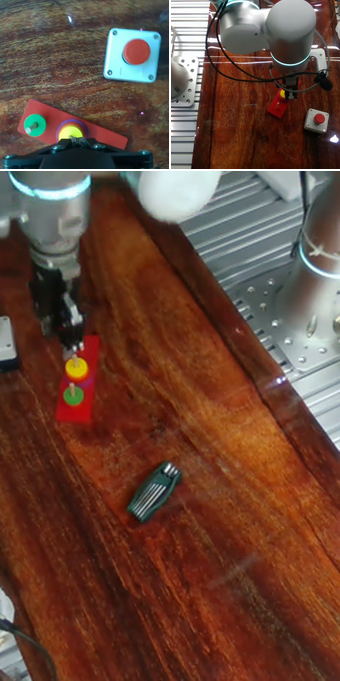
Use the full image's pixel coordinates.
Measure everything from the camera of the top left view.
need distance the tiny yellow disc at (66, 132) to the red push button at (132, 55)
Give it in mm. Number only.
150
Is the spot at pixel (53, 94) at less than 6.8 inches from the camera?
Nope
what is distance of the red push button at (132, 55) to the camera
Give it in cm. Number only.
26.7
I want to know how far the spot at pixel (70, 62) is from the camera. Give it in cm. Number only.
36.5
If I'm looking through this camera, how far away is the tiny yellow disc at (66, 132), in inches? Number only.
12.7
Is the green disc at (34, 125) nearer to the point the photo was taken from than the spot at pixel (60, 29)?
Yep
